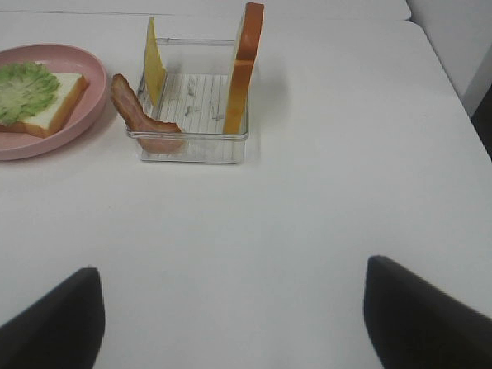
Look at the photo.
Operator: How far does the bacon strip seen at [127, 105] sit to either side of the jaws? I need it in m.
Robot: Left by 0.099 m.
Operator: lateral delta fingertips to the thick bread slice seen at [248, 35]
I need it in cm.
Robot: Right by 2.9 cm.
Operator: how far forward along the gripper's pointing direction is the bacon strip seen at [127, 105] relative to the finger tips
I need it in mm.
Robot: Approximately 339 mm.
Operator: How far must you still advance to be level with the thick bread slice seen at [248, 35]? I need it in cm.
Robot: Approximately 34.9 cm.
